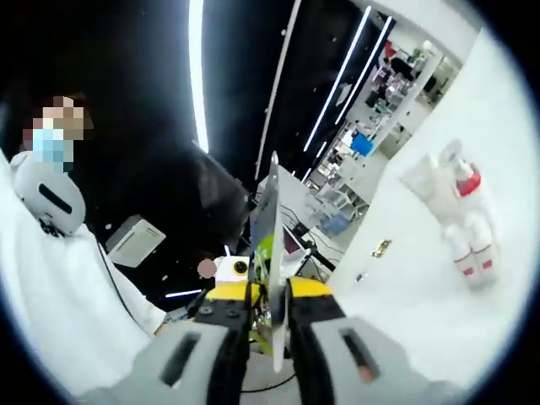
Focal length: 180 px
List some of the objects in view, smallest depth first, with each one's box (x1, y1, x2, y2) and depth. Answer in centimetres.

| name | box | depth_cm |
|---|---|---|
| small gold metal part | [371, 240, 392, 258] | 42.9 |
| laptop | [281, 225, 312, 278] | 78.4 |
| small blue object | [350, 134, 373, 156] | 258.0 |
| white chair | [316, 184, 353, 211] | 343.1 |

